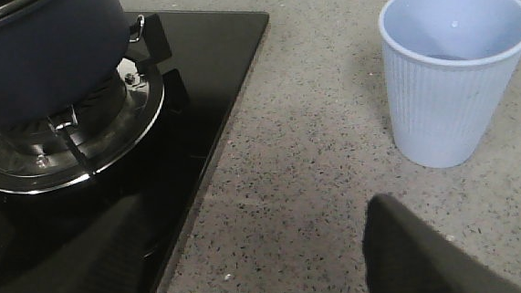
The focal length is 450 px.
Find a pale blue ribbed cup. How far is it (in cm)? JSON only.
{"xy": [455, 36], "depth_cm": 28.8}
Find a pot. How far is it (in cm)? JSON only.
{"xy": [46, 26], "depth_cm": 28.4}
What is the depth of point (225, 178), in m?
0.340
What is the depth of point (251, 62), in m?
0.429
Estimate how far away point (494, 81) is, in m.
0.240
